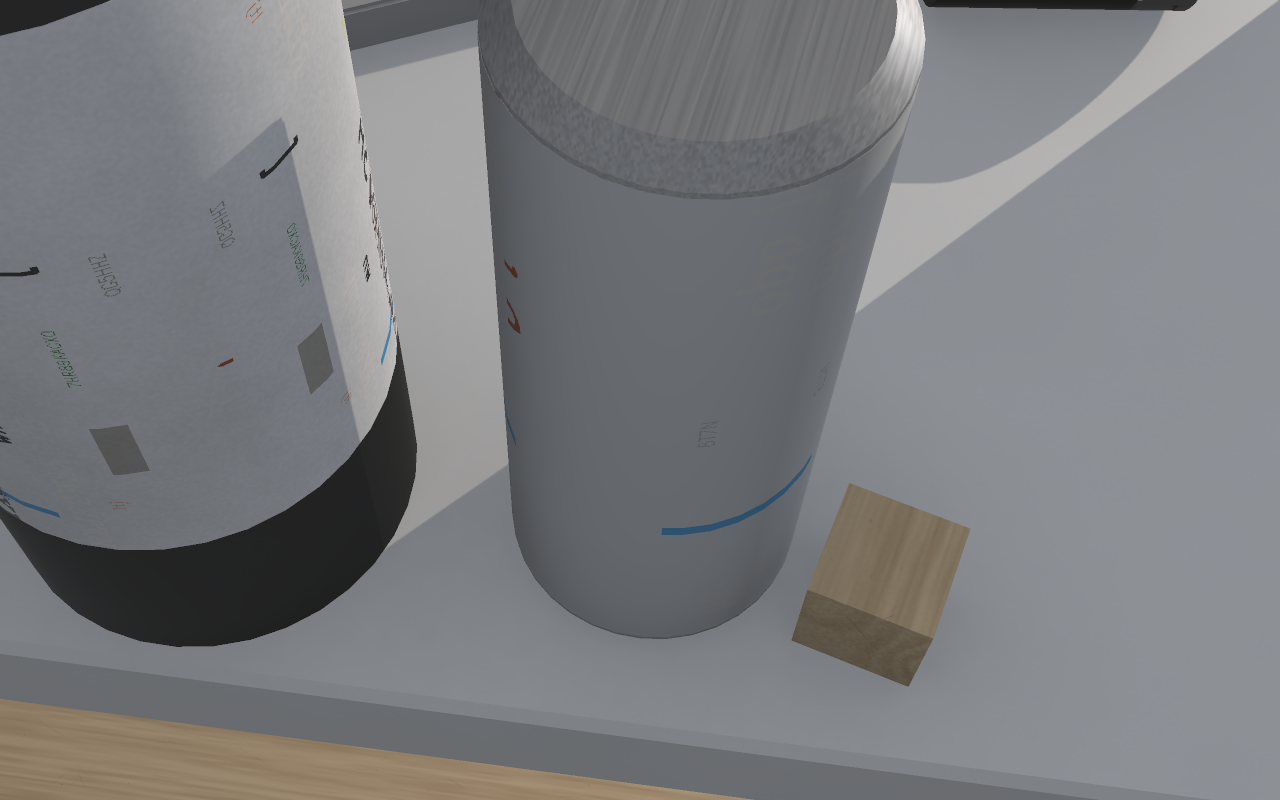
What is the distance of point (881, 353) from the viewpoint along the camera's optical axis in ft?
1.03

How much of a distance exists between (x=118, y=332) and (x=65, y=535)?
61 millimetres

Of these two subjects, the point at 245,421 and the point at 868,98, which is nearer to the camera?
the point at 868,98

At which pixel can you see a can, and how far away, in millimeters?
[679, 278], 181 millimeters

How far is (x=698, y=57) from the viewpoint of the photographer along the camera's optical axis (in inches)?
6.81

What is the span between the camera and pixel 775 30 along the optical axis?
176mm

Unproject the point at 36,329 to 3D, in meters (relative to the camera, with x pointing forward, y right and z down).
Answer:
(0.189, -0.074, -0.009)

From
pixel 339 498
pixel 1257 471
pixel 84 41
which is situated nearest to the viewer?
pixel 84 41

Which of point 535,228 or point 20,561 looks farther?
point 20,561

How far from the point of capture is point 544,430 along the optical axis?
0.747 feet

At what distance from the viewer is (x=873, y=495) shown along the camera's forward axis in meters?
0.27

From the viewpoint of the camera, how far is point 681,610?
0.27 metres

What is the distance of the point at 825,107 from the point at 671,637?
0.13 meters

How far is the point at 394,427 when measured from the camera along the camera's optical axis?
269mm

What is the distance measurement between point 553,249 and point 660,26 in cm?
3.0

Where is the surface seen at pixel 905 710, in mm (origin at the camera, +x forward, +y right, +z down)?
(275, 47, 56)

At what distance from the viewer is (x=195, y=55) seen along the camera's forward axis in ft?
0.54

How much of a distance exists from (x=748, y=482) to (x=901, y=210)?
124 mm
